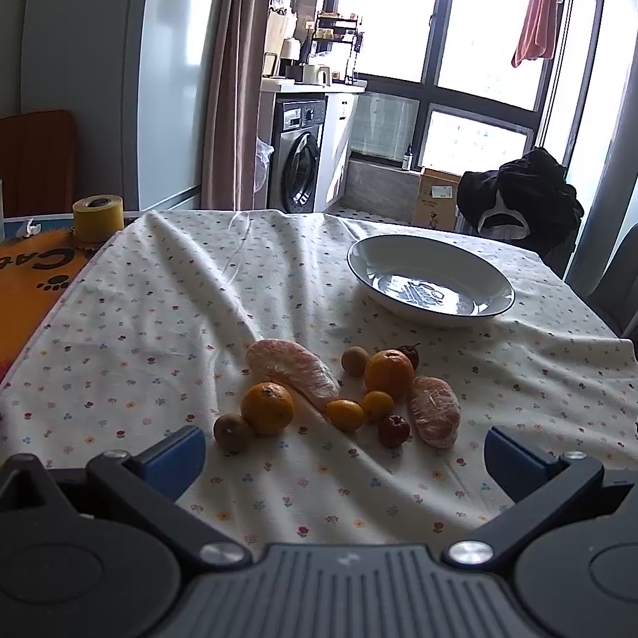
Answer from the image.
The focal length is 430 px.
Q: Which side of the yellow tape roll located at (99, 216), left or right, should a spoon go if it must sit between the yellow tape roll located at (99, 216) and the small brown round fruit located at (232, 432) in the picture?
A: Right.
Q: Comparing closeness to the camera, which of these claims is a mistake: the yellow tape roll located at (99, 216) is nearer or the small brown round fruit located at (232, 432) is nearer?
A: The yellow tape roll is nearer.
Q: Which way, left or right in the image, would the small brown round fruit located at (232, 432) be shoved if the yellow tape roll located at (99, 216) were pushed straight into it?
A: Right.
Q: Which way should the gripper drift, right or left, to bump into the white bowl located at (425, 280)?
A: Right.
